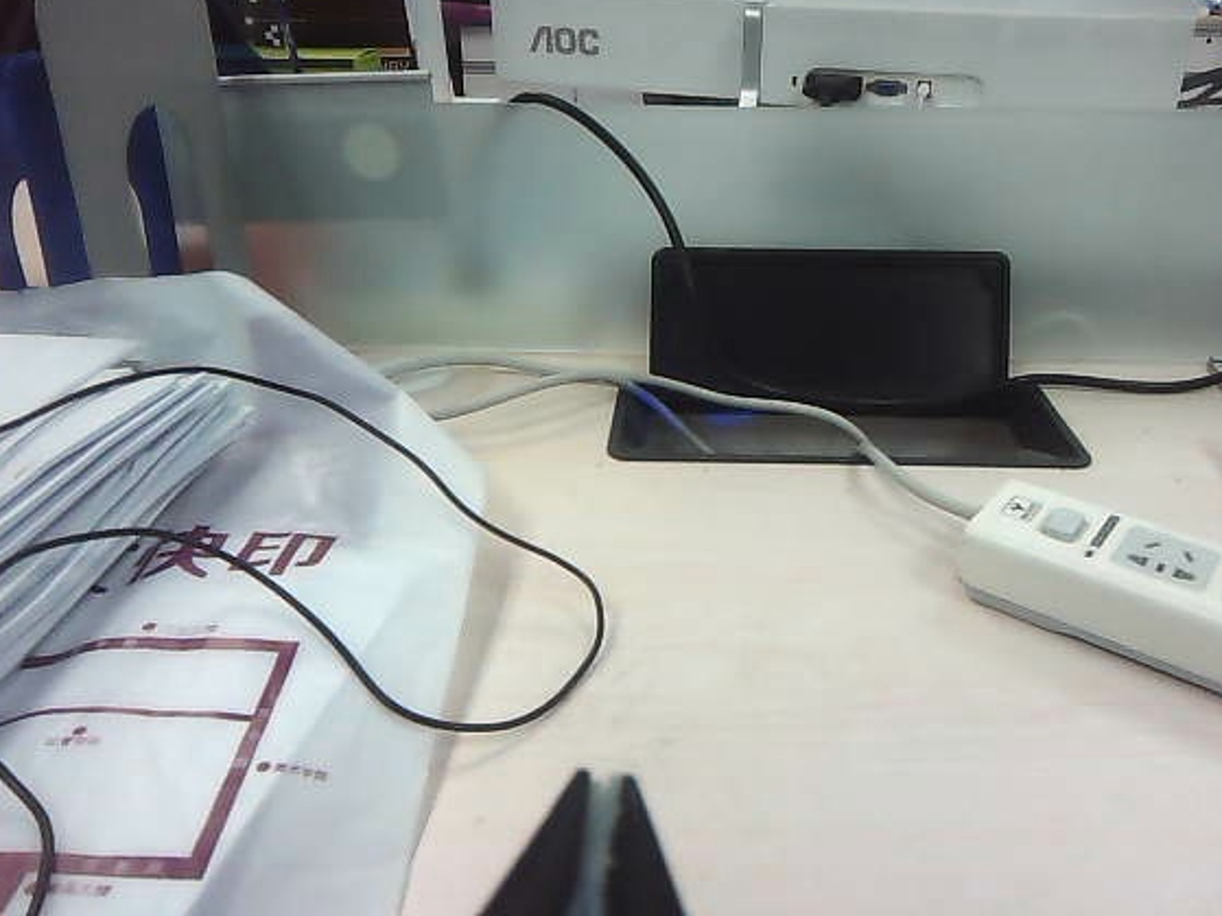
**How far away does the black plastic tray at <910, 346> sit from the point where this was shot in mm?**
620 mm or so.

